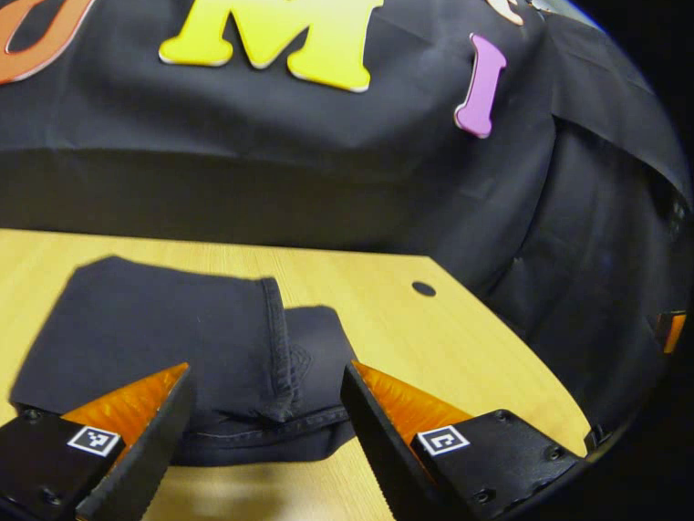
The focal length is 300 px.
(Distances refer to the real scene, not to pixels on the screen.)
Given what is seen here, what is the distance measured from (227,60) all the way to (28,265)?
462 mm

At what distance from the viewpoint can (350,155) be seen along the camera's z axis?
1.588 feet

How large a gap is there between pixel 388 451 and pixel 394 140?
0.54 m

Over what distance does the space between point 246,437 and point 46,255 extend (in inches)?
16.42

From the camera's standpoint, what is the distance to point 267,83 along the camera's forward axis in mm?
360

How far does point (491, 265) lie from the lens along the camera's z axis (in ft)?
2.85

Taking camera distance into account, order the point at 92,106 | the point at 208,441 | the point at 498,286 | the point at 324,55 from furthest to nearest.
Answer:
the point at 498,286
the point at 324,55
the point at 92,106
the point at 208,441

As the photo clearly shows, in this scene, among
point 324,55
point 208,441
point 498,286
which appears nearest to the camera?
point 208,441

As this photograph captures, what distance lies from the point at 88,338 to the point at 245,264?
0.28 metres

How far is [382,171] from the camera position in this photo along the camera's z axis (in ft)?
1.75

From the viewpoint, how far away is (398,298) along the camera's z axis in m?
0.50

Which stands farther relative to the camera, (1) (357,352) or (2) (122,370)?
(1) (357,352)

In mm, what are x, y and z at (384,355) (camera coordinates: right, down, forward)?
(51, 131, 344)

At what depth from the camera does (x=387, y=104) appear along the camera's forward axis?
46.1 cm

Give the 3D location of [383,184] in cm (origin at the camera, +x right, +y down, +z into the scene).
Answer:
(7.6, -16.5, 55.2)

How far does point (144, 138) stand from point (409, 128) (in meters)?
0.47

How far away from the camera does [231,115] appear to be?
0.36 meters

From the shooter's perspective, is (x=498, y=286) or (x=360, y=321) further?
(x=498, y=286)

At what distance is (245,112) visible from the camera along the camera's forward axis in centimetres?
37.0

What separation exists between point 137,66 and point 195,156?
201 millimetres

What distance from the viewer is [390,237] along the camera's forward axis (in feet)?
2.13

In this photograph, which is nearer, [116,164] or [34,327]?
[34,327]

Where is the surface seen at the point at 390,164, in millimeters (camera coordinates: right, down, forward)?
(92, -205, 533)
